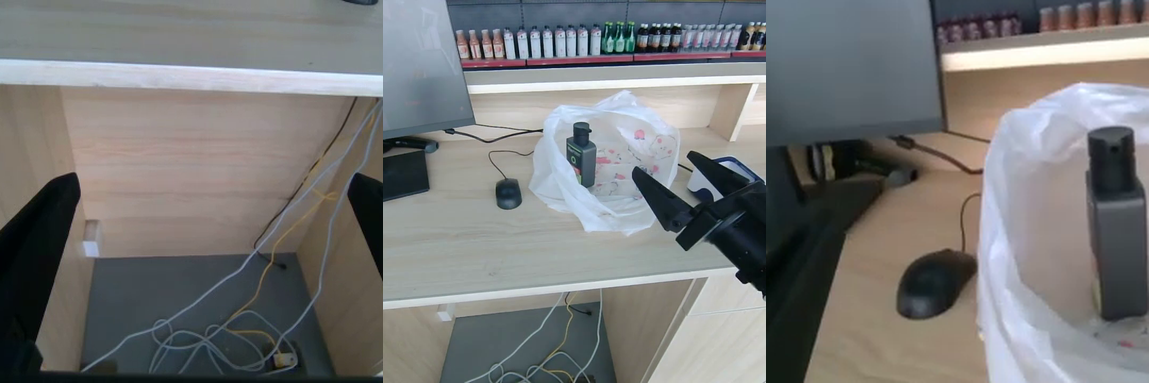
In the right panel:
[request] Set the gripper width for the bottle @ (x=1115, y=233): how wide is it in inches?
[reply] about 1.5 in
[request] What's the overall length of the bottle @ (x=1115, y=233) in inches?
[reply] about 5.4 in
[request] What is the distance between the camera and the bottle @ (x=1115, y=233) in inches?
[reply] about 13.9 in
